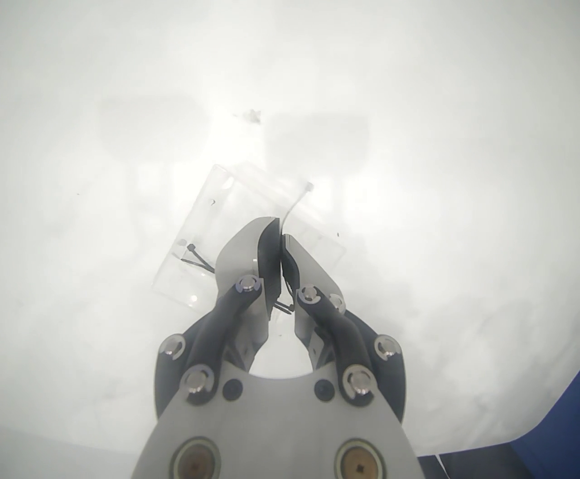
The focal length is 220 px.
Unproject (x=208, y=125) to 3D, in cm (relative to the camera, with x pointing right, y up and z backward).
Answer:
(-5.1, 8.0, -14.9)

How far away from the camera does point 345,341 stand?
0.228 ft

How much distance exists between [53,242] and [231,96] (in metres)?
0.193

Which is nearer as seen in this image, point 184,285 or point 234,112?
point 234,112

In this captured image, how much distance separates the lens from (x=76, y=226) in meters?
0.170

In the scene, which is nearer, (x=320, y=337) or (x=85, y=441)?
(x=320, y=337)

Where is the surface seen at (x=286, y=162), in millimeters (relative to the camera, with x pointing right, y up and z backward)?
(4, 57, -159)

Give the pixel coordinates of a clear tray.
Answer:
(217, 213)

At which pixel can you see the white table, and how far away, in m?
(430, 136), 0.154 m

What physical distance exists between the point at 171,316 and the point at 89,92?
0.187m

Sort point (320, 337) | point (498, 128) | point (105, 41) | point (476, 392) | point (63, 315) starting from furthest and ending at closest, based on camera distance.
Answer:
point (476, 392), point (63, 315), point (498, 128), point (105, 41), point (320, 337)

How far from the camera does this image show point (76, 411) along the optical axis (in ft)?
0.800

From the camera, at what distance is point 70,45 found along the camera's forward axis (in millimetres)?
129

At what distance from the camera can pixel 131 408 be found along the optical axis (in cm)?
24.1

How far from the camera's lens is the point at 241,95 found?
14.4 cm

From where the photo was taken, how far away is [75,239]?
0.174 m

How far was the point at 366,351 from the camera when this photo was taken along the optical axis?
68 mm

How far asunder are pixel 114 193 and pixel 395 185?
0.218m

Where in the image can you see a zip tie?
(297, 201)

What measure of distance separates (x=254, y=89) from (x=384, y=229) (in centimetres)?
14.3
